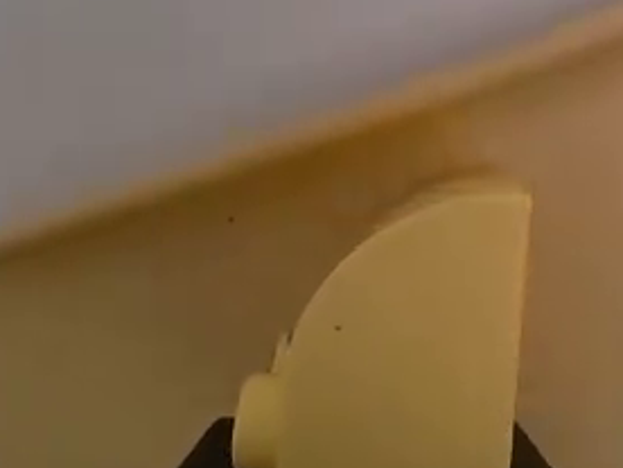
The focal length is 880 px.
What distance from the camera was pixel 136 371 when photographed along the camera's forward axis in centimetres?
11.3

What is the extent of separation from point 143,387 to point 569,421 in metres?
0.05

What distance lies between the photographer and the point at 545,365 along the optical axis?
10.1cm

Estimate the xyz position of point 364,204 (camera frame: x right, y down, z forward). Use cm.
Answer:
(0.6, -0.4, 10.3)

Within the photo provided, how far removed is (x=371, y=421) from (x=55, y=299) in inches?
2.11

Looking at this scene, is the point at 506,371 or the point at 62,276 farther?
the point at 62,276

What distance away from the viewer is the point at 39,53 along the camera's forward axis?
114 millimetres

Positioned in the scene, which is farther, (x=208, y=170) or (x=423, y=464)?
(x=208, y=170)

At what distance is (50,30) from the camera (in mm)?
113

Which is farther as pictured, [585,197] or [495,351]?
[585,197]

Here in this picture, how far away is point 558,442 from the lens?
0.334ft

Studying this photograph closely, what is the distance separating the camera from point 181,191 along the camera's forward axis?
10.8 centimetres

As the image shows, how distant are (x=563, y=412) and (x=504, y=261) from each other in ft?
0.11

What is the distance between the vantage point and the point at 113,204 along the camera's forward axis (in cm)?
11.0

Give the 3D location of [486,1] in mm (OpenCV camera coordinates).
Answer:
(20, -27, 99)

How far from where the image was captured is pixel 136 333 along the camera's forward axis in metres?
0.11

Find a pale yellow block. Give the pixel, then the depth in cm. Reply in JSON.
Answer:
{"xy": [389, 437], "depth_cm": 7.6}
